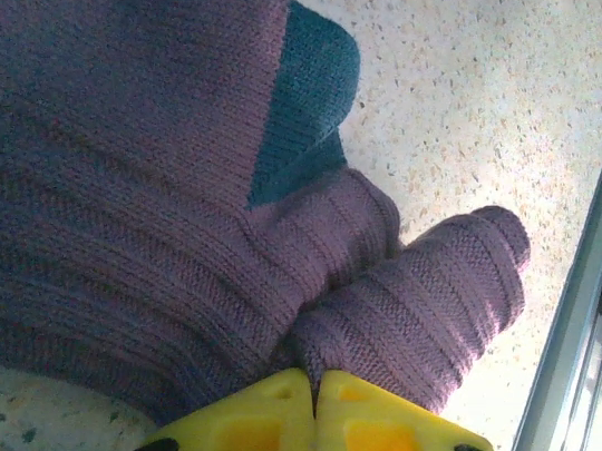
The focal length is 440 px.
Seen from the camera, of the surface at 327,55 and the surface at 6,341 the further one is the surface at 327,55.
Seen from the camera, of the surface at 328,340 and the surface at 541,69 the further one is the surface at 541,69.
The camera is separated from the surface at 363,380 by 0.09 meters.
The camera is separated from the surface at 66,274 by 0.07 meters.
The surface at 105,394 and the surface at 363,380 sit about 0.05 meters from each other.
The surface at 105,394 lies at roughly 0.08 meters from the camera.
